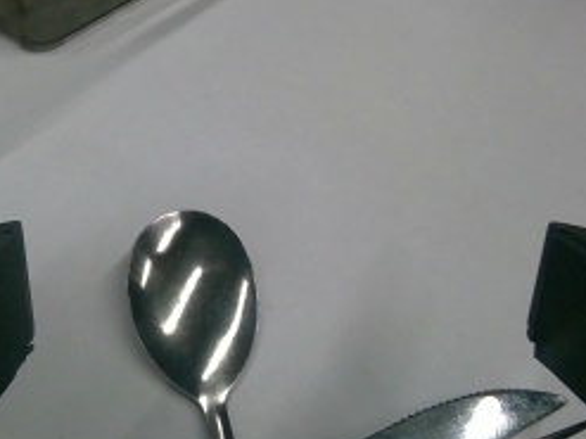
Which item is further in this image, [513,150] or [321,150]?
[513,150]

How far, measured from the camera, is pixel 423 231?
0.182 meters

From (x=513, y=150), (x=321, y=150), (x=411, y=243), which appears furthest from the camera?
(x=513, y=150)

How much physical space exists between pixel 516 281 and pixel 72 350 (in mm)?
138

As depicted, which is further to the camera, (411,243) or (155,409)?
(411,243)

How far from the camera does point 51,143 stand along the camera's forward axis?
0.175 m

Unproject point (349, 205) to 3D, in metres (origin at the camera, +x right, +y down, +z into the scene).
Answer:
(0.019, -0.005, 0.183)

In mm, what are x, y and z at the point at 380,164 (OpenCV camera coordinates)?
(32, -21, 199)

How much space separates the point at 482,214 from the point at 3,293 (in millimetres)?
164

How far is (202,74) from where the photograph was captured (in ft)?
0.704

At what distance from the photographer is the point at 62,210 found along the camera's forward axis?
158 mm

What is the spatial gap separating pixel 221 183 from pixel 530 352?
0.355ft

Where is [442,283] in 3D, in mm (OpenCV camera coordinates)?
(47, 20, 170)

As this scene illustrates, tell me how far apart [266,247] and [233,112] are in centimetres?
6.6

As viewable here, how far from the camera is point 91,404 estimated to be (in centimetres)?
12.4

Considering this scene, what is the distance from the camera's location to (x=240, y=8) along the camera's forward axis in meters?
0.253

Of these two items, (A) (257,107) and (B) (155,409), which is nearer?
(B) (155,409)

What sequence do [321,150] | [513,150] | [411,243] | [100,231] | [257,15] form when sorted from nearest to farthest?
[100,231] < [411,243] < [321,150] < [513,150] < [257,15]

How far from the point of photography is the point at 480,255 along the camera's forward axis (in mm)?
180

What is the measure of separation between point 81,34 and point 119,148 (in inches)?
2.94

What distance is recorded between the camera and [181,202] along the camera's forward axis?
0.556 feet

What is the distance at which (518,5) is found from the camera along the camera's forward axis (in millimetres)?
304

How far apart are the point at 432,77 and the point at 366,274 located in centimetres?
12.0
